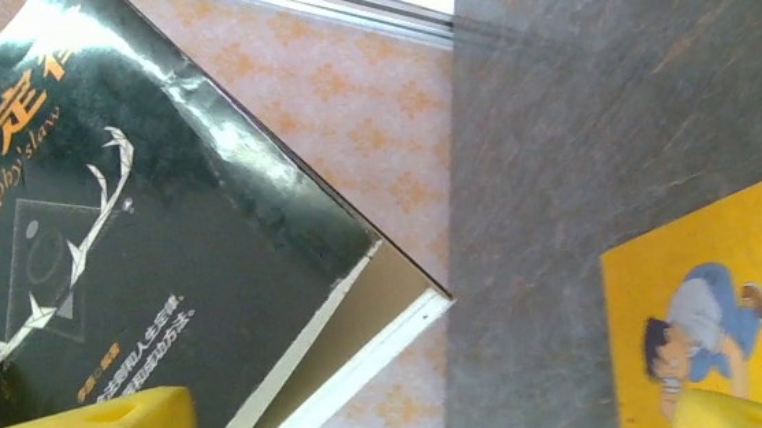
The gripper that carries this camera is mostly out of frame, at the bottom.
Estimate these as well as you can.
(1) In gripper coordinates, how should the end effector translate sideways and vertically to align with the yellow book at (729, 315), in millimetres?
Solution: 141 millimetres right, then 81 millimetres down
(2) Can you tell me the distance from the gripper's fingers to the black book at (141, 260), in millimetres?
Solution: 92 millimetres
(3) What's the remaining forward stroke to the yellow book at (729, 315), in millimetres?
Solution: 138 millimetres
